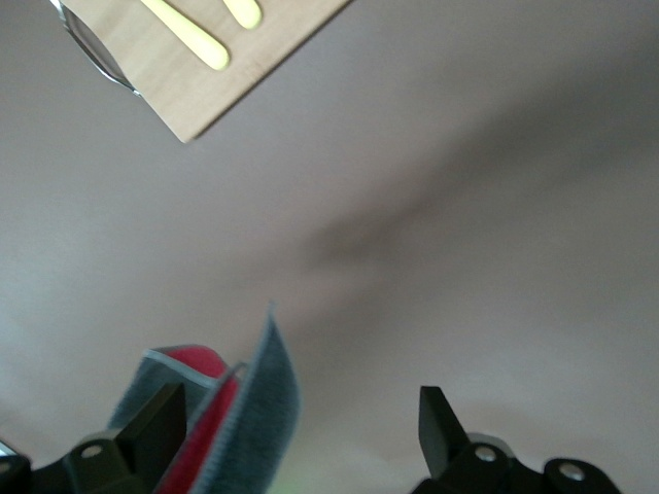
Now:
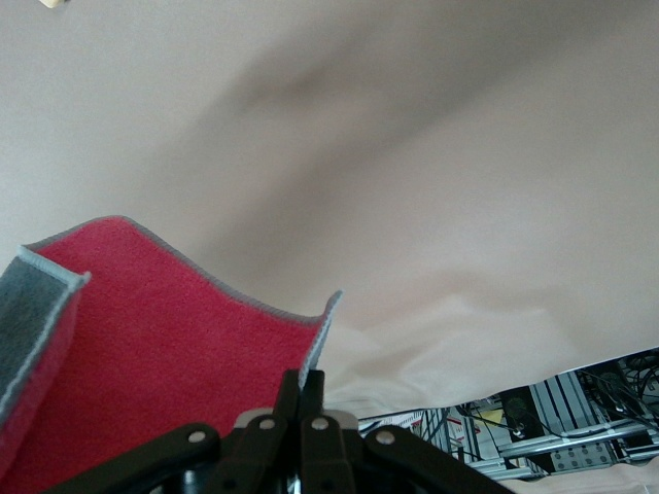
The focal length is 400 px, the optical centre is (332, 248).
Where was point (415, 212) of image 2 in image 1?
[457, 340]
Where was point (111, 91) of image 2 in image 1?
[210, 204]
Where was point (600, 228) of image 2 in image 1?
[644, 379]
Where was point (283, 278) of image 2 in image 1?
[319, 391]
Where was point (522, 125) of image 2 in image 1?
[561, 270]
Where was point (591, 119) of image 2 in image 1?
[626, 273]
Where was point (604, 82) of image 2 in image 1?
[635, 242]
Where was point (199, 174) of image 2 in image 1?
[264, 281]
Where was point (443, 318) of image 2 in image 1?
hidden
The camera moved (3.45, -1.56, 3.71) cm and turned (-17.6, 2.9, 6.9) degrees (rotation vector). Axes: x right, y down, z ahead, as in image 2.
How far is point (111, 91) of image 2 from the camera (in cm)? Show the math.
In image 1: (210, 204)
Lens distortion: small
With the camera's turn undone = (210, 204) rotated by (17.6, -2.9, -6.9) degrees = (164, 88)
Shift in x = 164 - 111 = 53 px
Pixels from centre = 164 - 332 = -168 px
Depth = (focal length * move right - pixels from centre * move ahead) / shift = (400 * 3.45 - (-168) * 3.71) / 53 = (1380 - (-623.28)) / 53 = 2003.28 / 53 = 37.8 cm
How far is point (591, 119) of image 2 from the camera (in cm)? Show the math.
In image 1: (626, 273)
Lens distortion: small
With the camera's turn undone = (626, 273) rotated by (17.6, -2.9, -6.9) degrees = (601, 114)
Shift in x = 601 - 591 = 10 px
Pixels from centre = 601 - 332 = 269 px
Depth = (focal length * move right - pixels from centre * move ahead) / shift = (400 * 3.45 - 269 * 3.71) / 10 = (1380 - 997.99) / 10 = 382.01 / 10 = 38.2 cm
